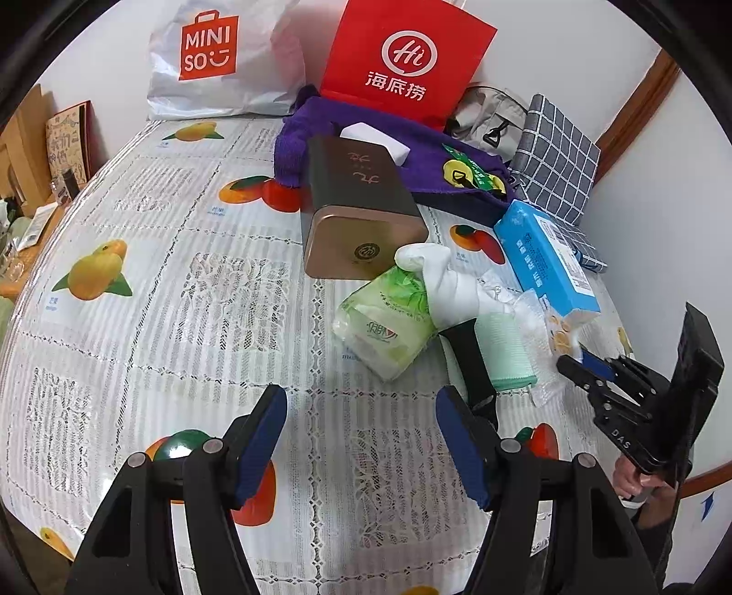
Question: So how far away from us is the point at column 526, row 516 in this picture? Reply in plain English.
Answer: 4.5 centimeters from the camera.

Question: Where along the depth axis is the bronze tin box at column 362, row 206, counting from the camera? Reply in plain English.
Answer: 17.1 centimeters or so.

Question: Tell me how far it is between the point at column 326, row 280 and the purple towel at column 319, row 119. Reply in plain English.
Answer: The distance is about 27.3 centimeters.

Question: Which has the larger depth value, the black strap at column 471, row 362 or the grey bag at column 490, row 119? Reply in plain English.
Answer: It would be the grey bag.

